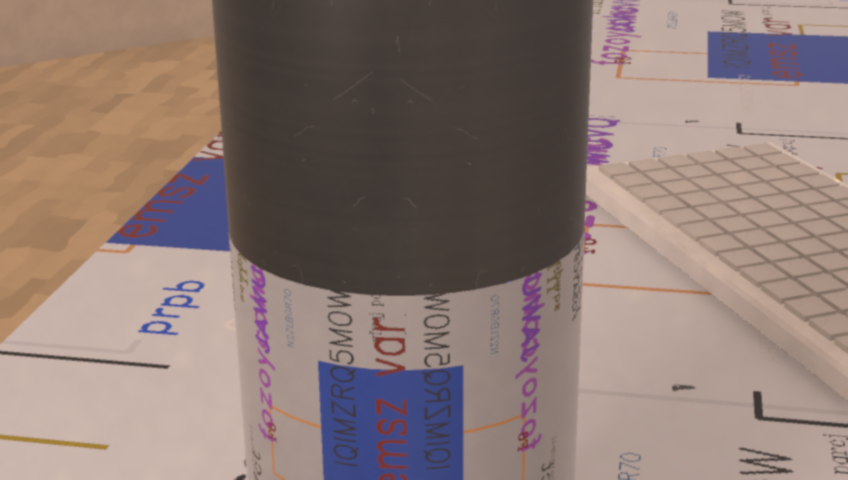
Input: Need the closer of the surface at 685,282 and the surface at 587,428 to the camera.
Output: the surface at 587,428
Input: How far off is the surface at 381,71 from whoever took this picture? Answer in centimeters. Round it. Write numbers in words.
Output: twenty-seven centimetres
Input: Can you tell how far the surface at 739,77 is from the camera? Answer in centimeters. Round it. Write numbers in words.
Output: ninety-nine centimetres
